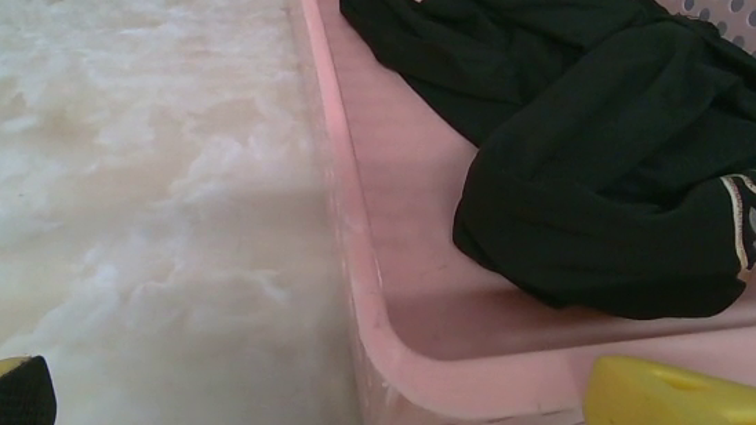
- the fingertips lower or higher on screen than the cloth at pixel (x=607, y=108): lower
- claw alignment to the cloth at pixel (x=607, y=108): 11.1 cm to the right, 0.8 cm up
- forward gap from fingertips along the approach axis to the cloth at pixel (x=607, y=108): 12.8 cm
